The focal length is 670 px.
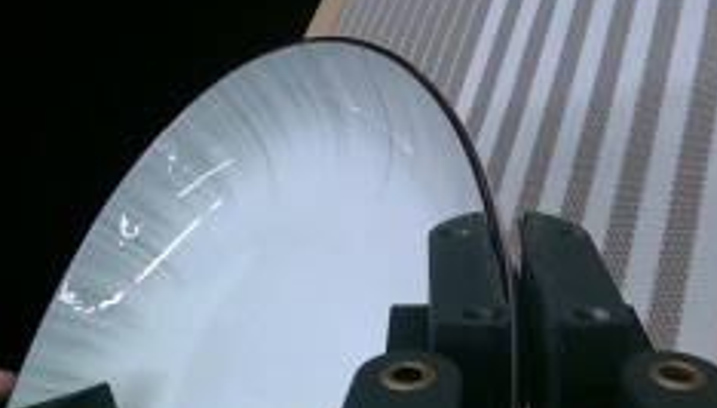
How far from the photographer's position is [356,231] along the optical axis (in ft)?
0.531

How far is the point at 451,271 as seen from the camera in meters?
0.086

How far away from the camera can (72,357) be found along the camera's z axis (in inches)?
8.26

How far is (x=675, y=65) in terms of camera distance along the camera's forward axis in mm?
255

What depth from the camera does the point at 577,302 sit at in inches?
2.95

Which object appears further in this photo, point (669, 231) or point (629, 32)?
point (629, 32)

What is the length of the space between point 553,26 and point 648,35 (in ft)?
0.183

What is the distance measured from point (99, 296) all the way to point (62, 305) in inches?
0.44

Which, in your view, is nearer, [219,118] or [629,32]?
[219,118]

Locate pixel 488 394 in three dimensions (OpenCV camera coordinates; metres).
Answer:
(0.015, 0.022, 0.074)

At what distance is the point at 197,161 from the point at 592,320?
0.151 meters

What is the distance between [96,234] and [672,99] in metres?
0.210

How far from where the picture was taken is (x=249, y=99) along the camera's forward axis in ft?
0.614

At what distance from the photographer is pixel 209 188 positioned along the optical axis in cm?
20.1

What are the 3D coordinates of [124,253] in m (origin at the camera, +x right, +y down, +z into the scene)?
(-0.069, 0.015, 0.210)

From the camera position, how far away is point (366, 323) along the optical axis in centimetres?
14.6

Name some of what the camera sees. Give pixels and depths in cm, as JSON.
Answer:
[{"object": "plate", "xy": [265, 277], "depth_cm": 18.1}]

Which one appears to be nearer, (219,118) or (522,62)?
(219,118)
